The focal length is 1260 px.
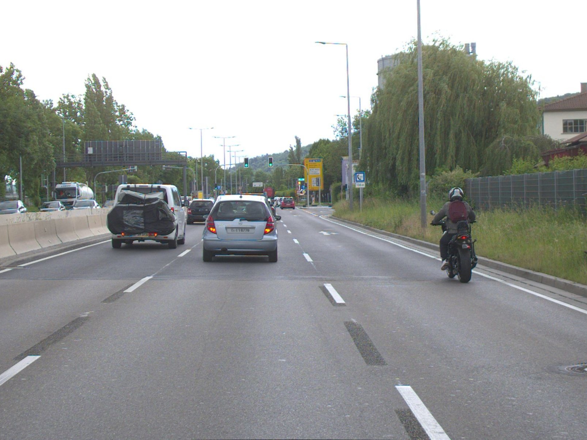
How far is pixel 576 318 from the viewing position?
1614 centimetres

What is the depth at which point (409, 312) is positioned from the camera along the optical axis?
1683 centimetres

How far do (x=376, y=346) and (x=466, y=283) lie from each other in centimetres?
976

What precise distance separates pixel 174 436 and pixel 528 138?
70339 mm

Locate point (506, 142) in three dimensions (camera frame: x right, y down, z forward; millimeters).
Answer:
(13044, -4725, 76890)

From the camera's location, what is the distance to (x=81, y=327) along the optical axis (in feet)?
48.0

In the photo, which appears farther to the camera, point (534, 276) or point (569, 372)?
point (534, 276)

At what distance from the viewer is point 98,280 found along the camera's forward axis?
22.7 meters

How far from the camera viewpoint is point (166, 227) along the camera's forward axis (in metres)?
34.1

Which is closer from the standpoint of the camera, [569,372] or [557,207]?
[569,372]

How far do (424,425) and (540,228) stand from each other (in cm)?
2785

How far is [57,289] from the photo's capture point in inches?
804

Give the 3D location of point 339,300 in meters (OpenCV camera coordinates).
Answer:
(0.68, 1.18, 18.71)

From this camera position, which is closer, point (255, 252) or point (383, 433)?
point (383, 433)

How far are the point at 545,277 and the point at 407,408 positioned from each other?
550 inches

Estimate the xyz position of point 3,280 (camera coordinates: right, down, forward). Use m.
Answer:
(-5.22, 1.08, 22.63)

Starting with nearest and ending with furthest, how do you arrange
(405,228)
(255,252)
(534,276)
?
(534,276) → (255,252) → (405,228)

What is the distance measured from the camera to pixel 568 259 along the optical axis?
79.8ft

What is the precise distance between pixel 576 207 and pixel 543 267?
11.9 meters

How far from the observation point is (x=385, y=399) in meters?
9.58

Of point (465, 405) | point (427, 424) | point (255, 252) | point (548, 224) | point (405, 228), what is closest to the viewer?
point (427, 424)

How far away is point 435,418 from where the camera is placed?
347 inches

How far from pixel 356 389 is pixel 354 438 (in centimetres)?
206
